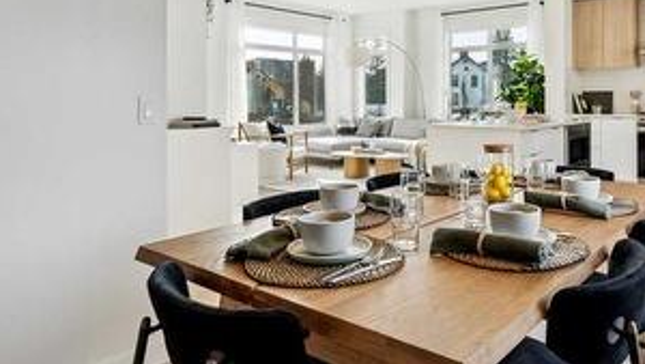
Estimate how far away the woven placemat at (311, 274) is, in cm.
116.4
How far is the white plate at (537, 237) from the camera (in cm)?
141.6
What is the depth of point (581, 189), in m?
1.850
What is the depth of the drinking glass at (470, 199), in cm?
177.5
